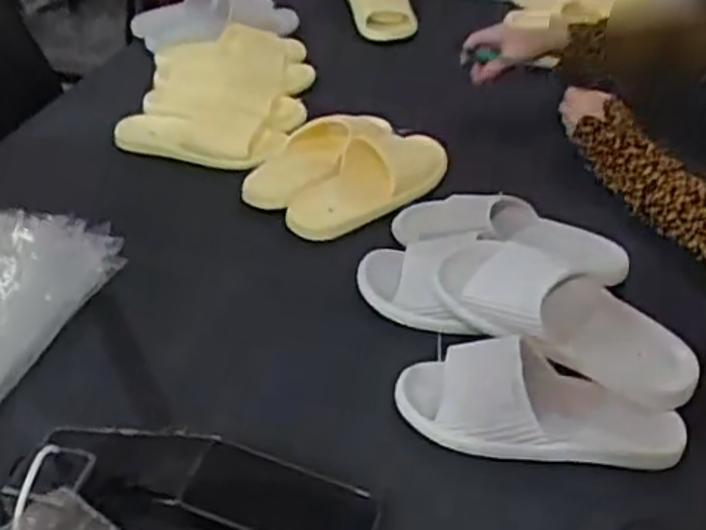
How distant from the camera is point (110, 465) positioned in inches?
29.66

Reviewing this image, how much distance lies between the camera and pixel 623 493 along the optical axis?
0.749 metres

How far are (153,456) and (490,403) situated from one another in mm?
311

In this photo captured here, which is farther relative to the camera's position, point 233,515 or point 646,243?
point 646,243

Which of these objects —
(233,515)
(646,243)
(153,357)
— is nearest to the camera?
(233,515)

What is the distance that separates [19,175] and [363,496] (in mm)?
831

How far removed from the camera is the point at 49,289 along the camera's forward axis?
98.2 cm

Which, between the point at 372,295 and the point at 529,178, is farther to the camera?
the point at 529,178

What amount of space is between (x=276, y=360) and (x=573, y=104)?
0.630m

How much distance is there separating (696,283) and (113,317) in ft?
2.289

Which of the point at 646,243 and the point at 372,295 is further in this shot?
the point at 646,243

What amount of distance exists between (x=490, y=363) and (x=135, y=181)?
63.8cm

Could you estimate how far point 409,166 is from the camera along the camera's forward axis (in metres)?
1.184

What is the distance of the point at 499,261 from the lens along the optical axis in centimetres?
90.0

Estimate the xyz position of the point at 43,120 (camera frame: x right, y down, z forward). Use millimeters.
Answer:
(-453, -212, 1262)

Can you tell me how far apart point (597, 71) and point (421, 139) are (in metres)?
0.469

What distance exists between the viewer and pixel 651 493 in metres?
0.750

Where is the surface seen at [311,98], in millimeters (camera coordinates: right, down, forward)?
(-76, -305, 1558)

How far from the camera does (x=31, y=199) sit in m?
1.317

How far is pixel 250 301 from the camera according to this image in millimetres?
1013

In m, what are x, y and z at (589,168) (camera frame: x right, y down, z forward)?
(0.354, -0.145, 1.258)

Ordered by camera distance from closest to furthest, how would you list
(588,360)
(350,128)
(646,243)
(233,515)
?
1. (233,515)
2. (588,360)
3. (646,243)
4. (350,128)

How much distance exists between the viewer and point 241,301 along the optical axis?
1.016 m
